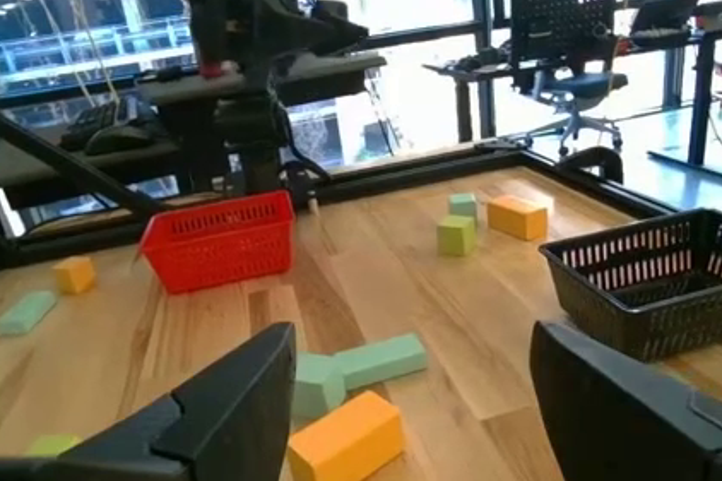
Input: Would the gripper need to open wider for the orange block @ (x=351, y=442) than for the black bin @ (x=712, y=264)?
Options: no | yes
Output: no
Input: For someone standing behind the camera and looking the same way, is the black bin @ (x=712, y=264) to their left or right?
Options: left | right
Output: right
